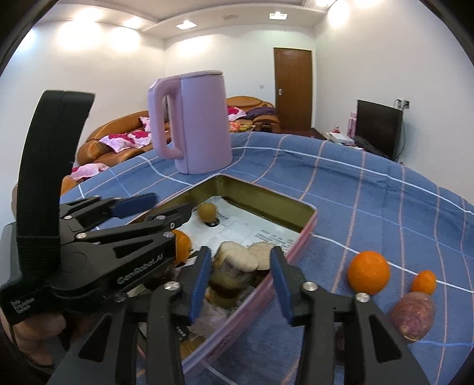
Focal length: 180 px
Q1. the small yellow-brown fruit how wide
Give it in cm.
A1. Approximately 2 centimeters

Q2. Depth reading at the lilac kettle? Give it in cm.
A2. Approximately 32 centimeters

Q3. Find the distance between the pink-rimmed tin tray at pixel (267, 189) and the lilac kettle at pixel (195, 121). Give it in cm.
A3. Approximately 21 centimeters

